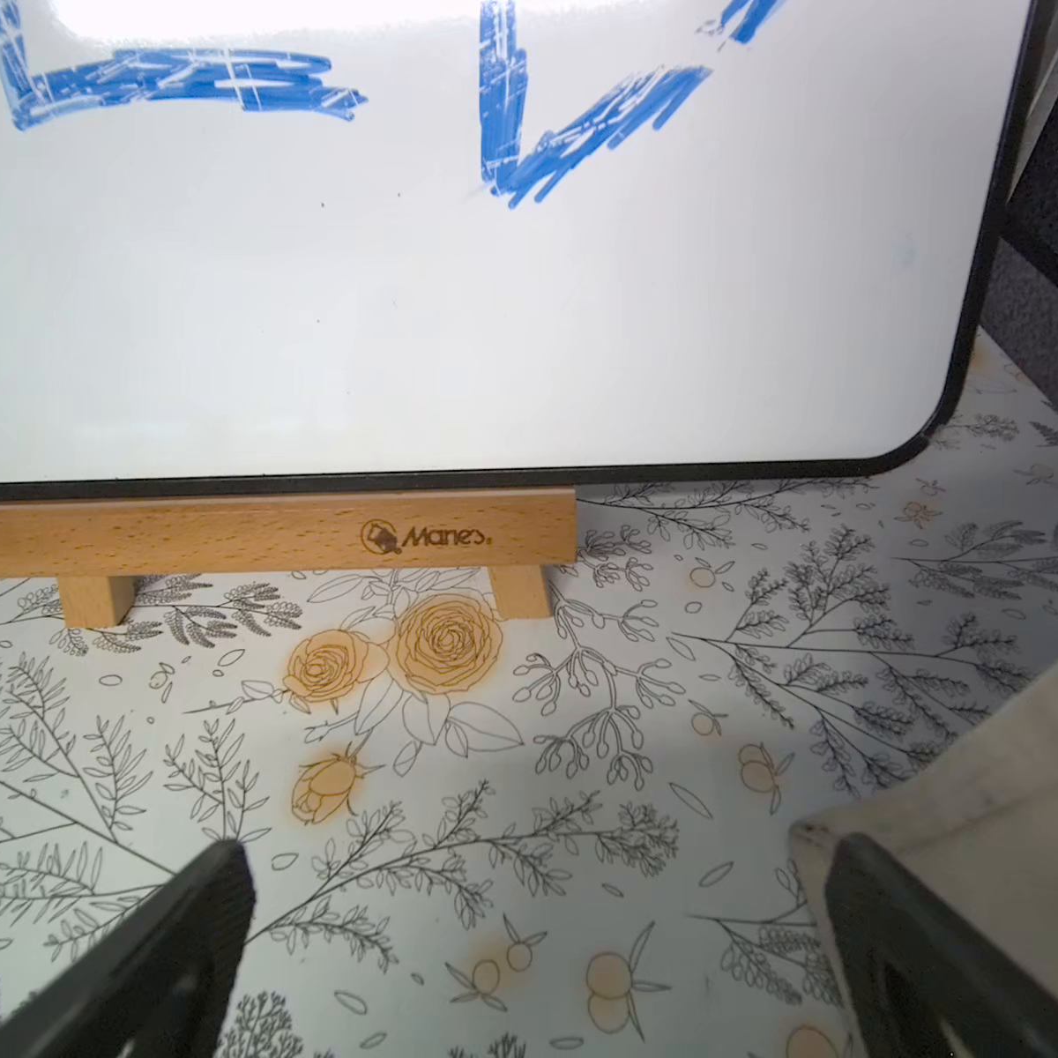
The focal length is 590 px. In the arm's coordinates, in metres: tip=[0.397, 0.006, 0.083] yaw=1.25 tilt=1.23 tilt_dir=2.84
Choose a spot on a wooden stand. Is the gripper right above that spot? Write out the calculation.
Wooden stand: pixel (98, 545)
Where the gripper would land: (547, 967)
Gap right in the picture ≈ -0.127 m
Gap up in the picture ≈ 0.084 m
Picture right, in the arm's axes = (cos(yaw), sin(yaw)) = (cos(1.25), sin(1.25)) = (0.315, 0.949)
Picture up, in the arm's axes = (-sin(yaw), cos(yaw)) = (-0.949, 0.315)
Move = gap right × picture right + gap up × picture up = -0.127 × (0.315, 0.949) + 0.084 × (-0.949, 0.315) = (-0.120, -0.094) m
Target = tip + move = (0.397, 0.006) + (-0.120, -0.094) = (0.277, -0.088) m
Length of the move = √((-0.120)² + (-0.094)²) = 0.152 m
Lined up (within 0.02 m)? 0.152 ≥ 0.02, so no
